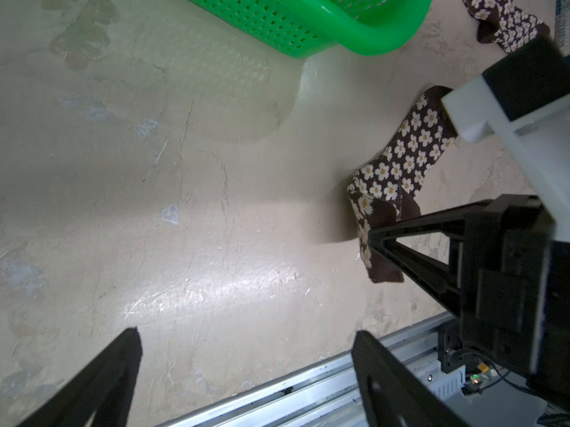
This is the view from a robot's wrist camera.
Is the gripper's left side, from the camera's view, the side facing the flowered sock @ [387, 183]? no
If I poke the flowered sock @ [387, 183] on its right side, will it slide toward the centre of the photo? yes
